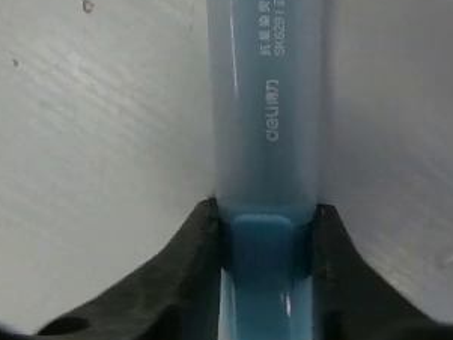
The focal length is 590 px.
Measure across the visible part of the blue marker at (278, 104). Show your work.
True size ≈ 2.3 cm
Edges: (214, 104), (319, 104)
Size in pixels = 319 − 214 = 105 px
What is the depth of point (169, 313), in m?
0.08
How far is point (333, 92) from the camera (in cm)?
13.5
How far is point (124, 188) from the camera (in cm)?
14.6
